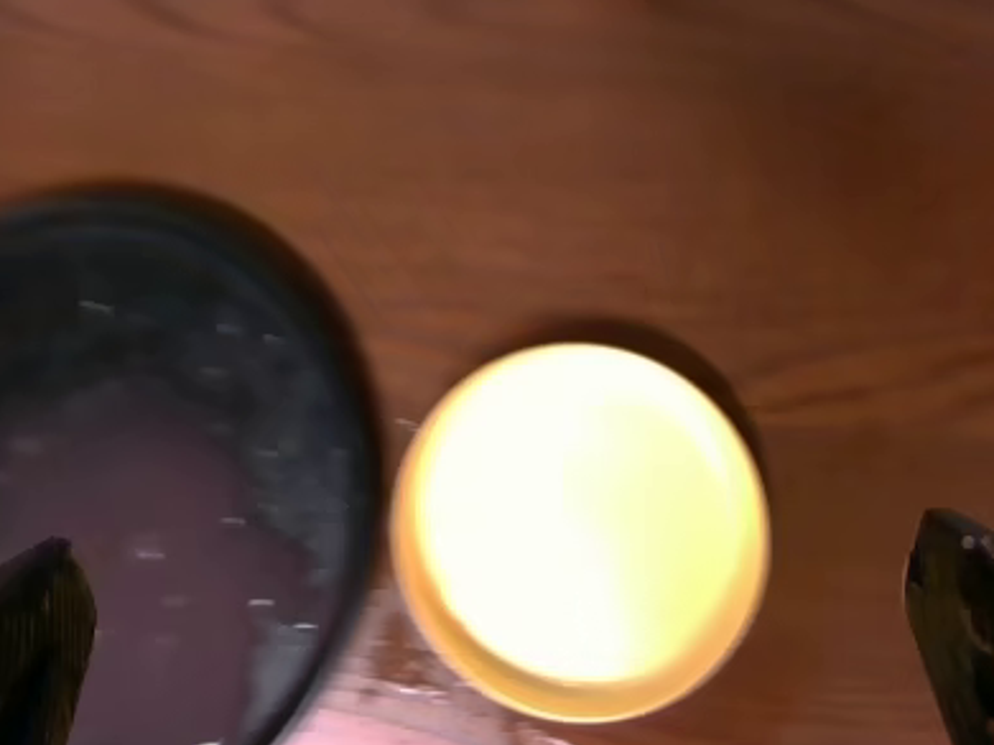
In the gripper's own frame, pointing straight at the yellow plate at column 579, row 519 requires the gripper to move down.
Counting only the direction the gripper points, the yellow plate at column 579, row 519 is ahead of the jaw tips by 280 mm.
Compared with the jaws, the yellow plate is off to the right.
